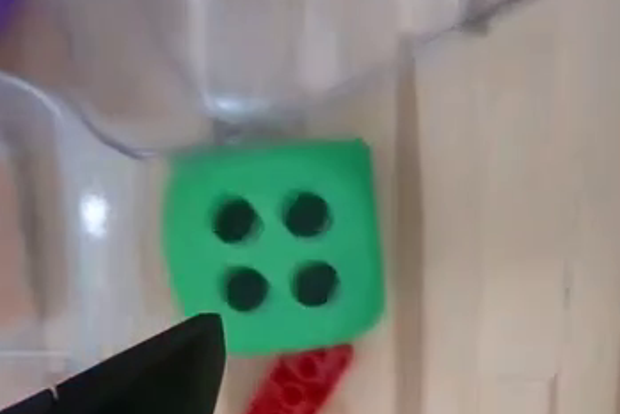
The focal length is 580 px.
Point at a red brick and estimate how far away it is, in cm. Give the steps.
Location: (292, 398)
Edges: (265, 376), (322, 408)
Size in pixels = sqrt((322 - 265)**2 + (408 - 376)**2) = 65 px
True size ~ 3.2 cm
Depth = focal length * true size / size in pixels = 580 * 3.2 / 65 = 28.6 cm
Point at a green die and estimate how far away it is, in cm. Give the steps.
Location: (272, 247)
Edges: (165, 259), (379, 237)
Size in pixels = sqrt((379 - 165)**2 + (259 - 237)**2) = 215 px
True size ~ 8.0 cm
Depth = focal length * true size / size in pixels = 580 * 8.0 / 215 = 21.6 cm
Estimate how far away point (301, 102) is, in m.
0.278
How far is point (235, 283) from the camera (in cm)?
21.2
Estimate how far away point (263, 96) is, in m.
0.277
